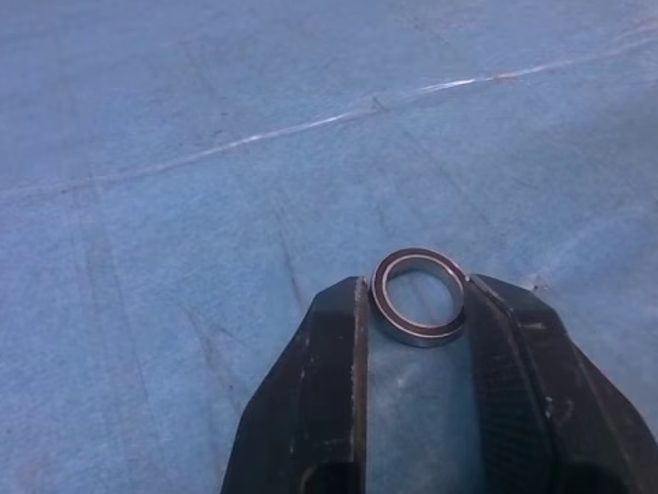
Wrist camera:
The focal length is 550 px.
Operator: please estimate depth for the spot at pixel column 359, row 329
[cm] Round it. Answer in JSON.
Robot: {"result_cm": 8}
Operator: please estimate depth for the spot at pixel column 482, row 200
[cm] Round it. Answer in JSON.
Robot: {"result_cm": 13}
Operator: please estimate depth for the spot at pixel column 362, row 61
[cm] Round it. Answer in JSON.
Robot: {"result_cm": 17}
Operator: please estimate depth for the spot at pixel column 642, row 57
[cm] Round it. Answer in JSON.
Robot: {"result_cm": 16}
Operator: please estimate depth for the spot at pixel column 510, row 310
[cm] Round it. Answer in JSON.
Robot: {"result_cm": 8}
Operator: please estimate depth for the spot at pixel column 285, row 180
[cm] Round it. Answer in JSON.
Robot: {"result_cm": 14}
